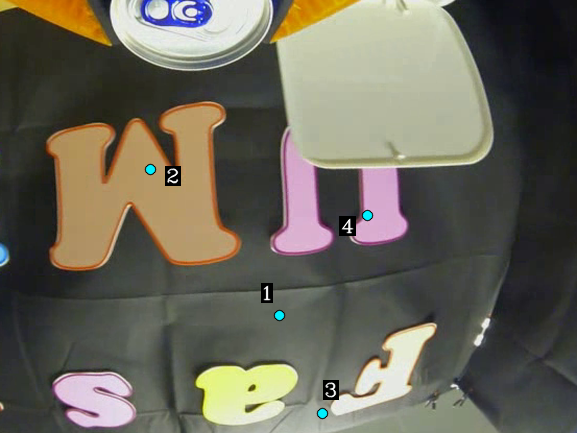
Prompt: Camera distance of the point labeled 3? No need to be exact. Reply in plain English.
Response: The depth of the point labeled 3 is 0.76 m.

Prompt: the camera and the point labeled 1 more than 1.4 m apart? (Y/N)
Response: N

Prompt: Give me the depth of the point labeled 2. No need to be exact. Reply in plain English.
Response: Measured from the camera, the point labeled 2 is 0.49 m away.

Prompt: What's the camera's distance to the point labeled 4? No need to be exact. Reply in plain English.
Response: The camera is separated from the point labeled 4 by 0.64 m.

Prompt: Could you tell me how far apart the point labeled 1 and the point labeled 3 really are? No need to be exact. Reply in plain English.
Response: The vector from the point labeled 1 to the point labeled 3 has a length of 0.44 m.

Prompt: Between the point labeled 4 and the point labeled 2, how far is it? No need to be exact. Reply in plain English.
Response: A straight line from the point labeled 2 to the point labeled 4 would be 0.41 m long.

